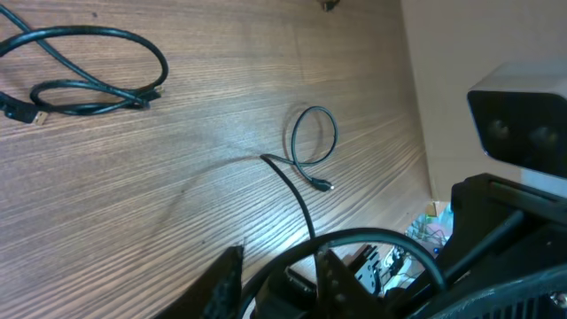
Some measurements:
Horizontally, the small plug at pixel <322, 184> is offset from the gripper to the right.
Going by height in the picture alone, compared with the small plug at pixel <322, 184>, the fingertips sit lower.
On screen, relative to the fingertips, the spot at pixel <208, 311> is lower.
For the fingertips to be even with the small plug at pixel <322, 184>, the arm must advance 35.8 cm.
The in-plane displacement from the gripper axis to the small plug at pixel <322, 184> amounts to 6.5 cm to the right and 18.5 cm down.
